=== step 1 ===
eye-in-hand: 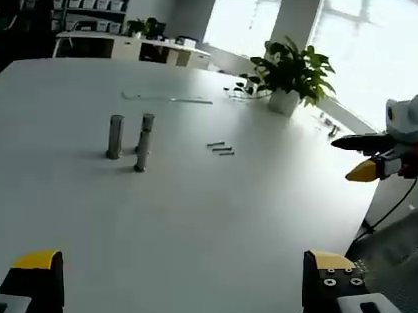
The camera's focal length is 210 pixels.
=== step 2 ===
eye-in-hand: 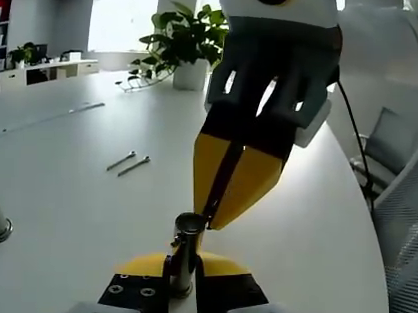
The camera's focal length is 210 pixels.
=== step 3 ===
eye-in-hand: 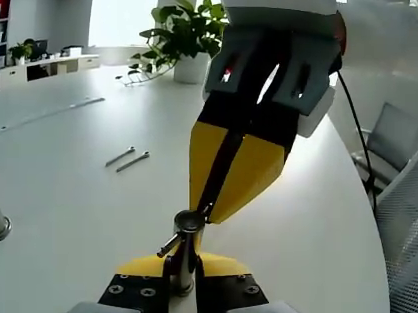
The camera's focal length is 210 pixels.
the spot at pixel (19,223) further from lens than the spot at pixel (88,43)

no

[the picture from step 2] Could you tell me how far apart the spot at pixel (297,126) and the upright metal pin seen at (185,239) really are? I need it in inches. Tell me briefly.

Approximately 3.2 inches.

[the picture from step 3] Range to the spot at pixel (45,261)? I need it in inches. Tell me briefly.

About 3.9 inches from the camera.

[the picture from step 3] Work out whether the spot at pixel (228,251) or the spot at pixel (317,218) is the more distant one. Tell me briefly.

Probably the spot at pixel (317,218).

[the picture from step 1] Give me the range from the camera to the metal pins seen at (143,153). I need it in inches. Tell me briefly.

I'd estimate 11.3 inches.

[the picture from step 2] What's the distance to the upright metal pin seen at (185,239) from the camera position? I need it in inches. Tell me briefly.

Depth: 3.5 inches.

